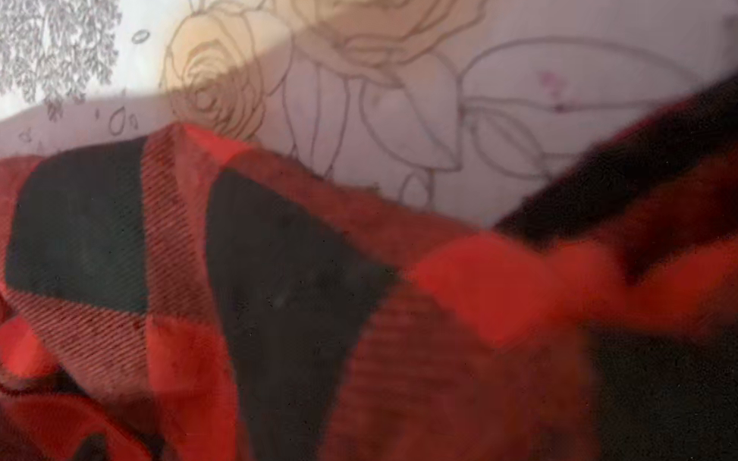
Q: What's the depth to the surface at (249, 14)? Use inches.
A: around 3.3 in
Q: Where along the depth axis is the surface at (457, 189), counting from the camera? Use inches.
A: around 3.1 in
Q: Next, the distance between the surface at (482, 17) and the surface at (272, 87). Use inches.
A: around 1.4 in
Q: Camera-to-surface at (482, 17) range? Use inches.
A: around 2.8 in
